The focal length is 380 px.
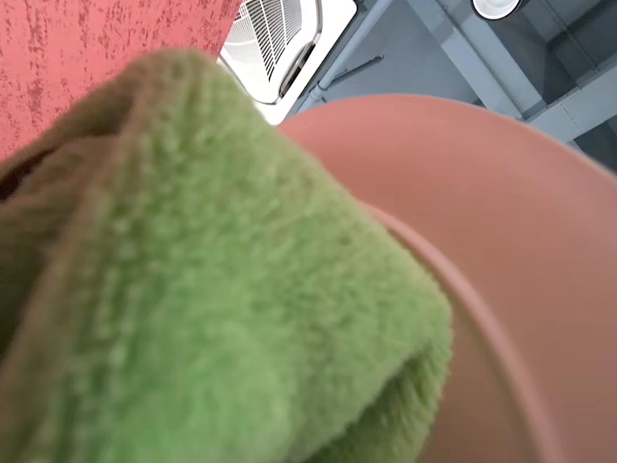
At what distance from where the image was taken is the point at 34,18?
0.304m

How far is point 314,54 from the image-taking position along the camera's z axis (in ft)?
6.025

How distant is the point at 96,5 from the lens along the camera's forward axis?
0.332 m

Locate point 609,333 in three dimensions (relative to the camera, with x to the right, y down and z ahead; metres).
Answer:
(0.058, 0.018, 0.073)

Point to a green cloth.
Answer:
(161, 308)

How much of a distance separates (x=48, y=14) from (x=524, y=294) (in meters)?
0.389

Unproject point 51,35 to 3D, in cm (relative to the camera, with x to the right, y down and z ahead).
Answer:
(-22.4, -16.1, 32.9)

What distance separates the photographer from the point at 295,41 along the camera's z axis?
184.0 centimetres

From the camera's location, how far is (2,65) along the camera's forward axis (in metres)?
0.323

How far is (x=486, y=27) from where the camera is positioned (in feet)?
5.328

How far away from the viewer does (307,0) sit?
1692 millimetres

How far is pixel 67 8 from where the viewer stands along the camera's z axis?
0.315 m

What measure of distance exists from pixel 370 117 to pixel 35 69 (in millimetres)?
367

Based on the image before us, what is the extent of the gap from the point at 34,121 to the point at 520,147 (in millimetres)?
479
